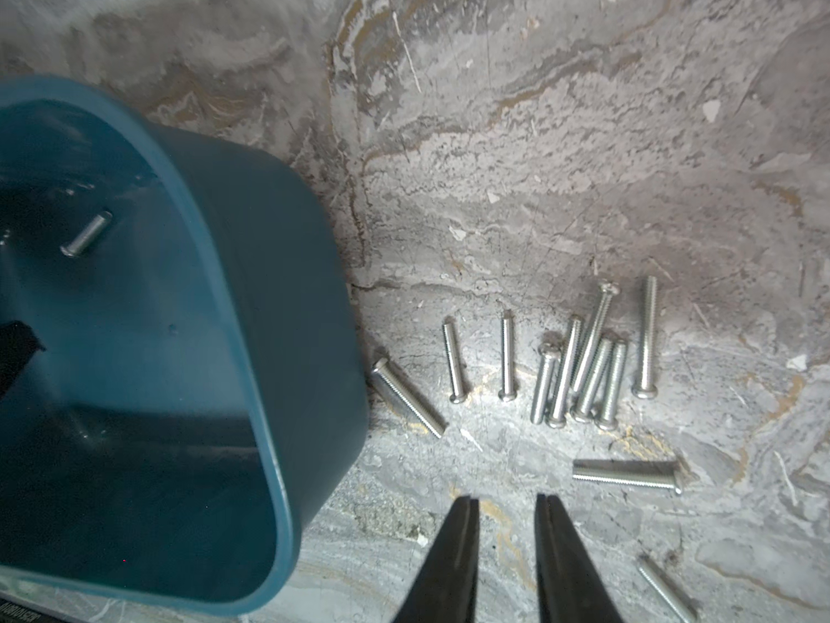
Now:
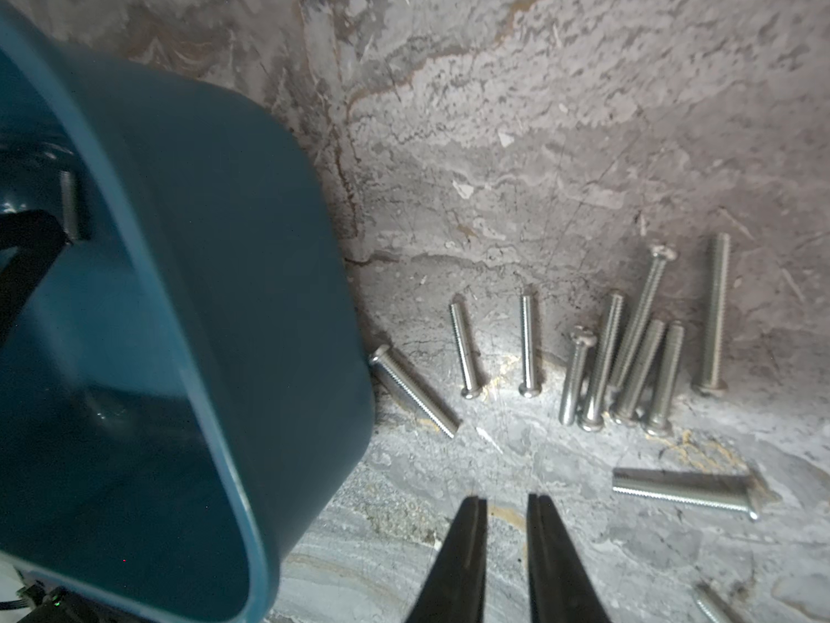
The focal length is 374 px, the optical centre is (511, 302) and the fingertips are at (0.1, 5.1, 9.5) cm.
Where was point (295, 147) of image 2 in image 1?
[314, 192]
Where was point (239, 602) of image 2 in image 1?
[260, 576]
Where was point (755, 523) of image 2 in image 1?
[681, 499]
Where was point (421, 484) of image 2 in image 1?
[408, 483]
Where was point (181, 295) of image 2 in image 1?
[246, 315]
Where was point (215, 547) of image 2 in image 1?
[220, 542]
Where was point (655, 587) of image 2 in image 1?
[607, 561]
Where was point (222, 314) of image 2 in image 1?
[269, 329]
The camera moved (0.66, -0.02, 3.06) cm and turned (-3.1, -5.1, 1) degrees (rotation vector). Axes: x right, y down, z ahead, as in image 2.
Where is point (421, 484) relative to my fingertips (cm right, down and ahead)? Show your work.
Same point in image 1: (408, 483)
Lens distortion: small
Corrected for the turn = (408, 483) rotated by (3.1, 5.1, -1) degrees = (448, 457)
Disparity in x = 448 − 421 = 27 px
Pixels from centre = 448 − 511 = -63 px
Depth = (focal length × move right − pixels from centre × move ahead) ÷ disparity = (374 × 0.66 − (-63) × 3.06) ÷ 27 = (246.84 − (-192.78)) ÷ 27 = 439.62 ÷ 27 = 16.3 cm
Right of the camera ≈ -3.9 cm
Down from the camera ≈ 7.4 cm
Offset = (right, down, depth) − fingertips = (-3.9, 7.4, 16.3) − (0.1, 5.1, 9.5) = (-4.0, 2.3, 6.8) cm
Between the fingers? no
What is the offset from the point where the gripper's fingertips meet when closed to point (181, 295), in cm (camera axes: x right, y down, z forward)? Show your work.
Same point in image 1: (246, 315)
Lens distortion: small
Corrected for the turn = (246, 315) rotated by (3.1, 5.1, -1) degrees = (293, 299)
Disparity in x = 293 − 181 = 112 px
Pixels from centre = 293 − 511 = -218 px
Depth = (focal length × move right − pixels from centre × move ahead) ÷ disparity = (374 × 0.66 − (-218) × 3.06) ÷ 112 = (246.84 − (-667.08)) ÷ 112 = 913.92 ÷ 112 = 8.2 cm
Right of the camera = (x − centre x) × depth ÷ focal length = (181 − 511) × 8.2 ÷ 374 = -7.2 cm
Down from the camera = (y − centre y) × depth ÷ focal length = (295 − 302) × 8.2 ÷ 374 = -0.2 cm
Offset = (right, down, depth) − fingertips = (-7.2, -0.2, 8.2) − (0.1, 5.1, 9.5) = (-7.3, -5.3, -1.3) cm
Between the fingers? no
